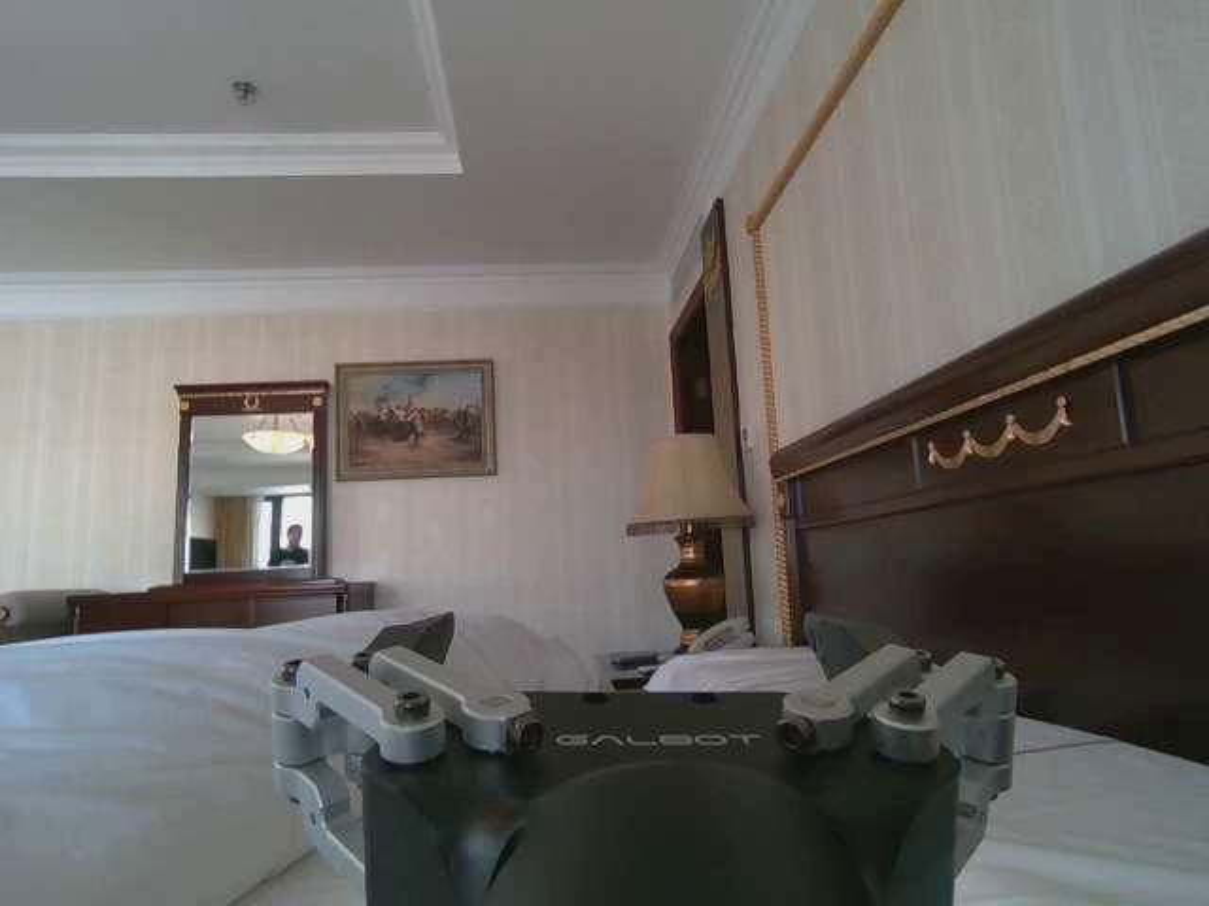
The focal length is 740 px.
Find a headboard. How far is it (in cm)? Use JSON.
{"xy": [1039, 538], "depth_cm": 99.5}
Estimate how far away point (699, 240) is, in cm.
318.3
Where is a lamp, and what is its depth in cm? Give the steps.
Position in the image: (690, 491)
Opposite edges: (653, 447), (724, 597)
Apparent span = sqrt((724 - 653)^2 + (597 - 447)^2) = 166 px
Physical span: about 54.7 cm
Depth = focal length * physical span / apparent span = 740 * 54.7 / 166 = 243.8 cm
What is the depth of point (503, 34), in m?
2.228
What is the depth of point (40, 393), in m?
3.633
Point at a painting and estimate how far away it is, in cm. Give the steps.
Position in the image: (418, 419)
Opposite edges: (339, 422), (494, 418)
Apparent span = sqrt((494 - 339)^2 + (422 - 418)^2) = 155 px
Physical span: about 77.4 cm
Depth = focal length * physical span / apparent span = 740 * 77.4 / 155 = 369.5 cm
